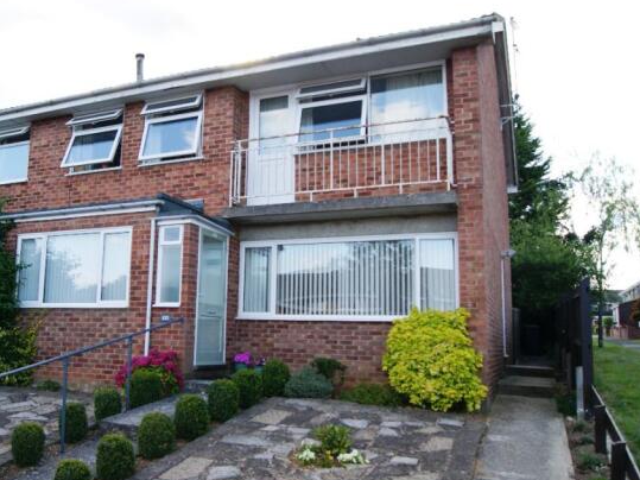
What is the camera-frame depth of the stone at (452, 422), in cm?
691.7
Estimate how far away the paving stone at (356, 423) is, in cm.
692.1
